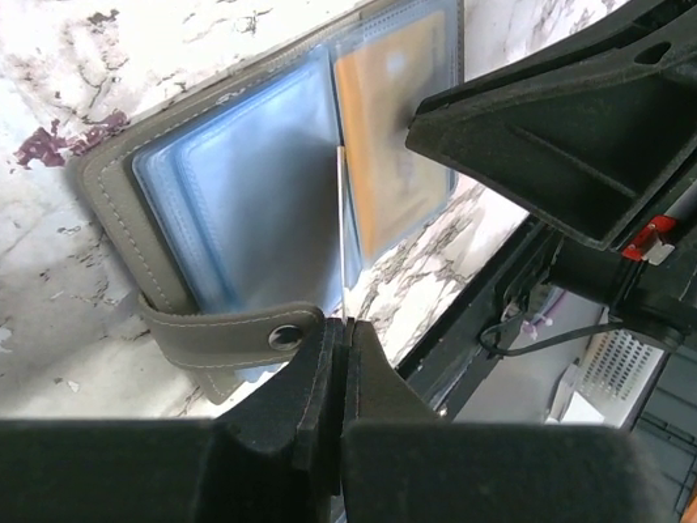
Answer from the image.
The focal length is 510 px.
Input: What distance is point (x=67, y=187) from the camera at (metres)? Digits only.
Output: 0.122
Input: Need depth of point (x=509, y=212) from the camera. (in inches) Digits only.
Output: 13.8
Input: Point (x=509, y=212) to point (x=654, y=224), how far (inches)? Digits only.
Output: 7.2
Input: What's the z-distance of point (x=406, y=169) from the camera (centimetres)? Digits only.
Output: 20.8
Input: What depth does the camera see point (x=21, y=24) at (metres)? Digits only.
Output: 0.103
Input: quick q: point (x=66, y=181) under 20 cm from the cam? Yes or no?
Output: Yes.
